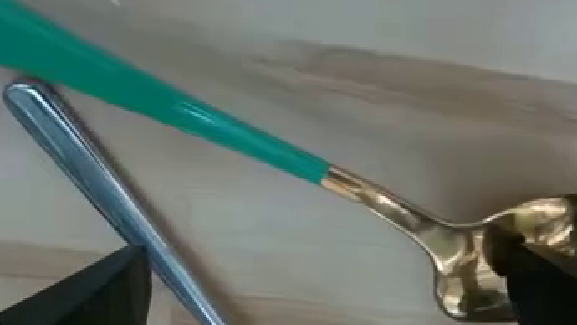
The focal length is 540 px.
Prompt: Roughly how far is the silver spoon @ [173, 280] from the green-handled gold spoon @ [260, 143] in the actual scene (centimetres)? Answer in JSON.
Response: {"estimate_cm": 6}

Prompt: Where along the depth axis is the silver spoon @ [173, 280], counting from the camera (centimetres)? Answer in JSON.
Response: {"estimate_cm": 16}

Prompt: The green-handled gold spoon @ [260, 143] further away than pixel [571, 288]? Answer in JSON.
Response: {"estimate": true}

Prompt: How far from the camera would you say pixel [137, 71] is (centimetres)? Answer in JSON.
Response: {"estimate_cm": 11}

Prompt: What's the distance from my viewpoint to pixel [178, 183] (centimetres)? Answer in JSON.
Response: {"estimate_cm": 13}

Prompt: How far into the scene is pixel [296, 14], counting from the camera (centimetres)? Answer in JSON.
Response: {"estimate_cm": 10}

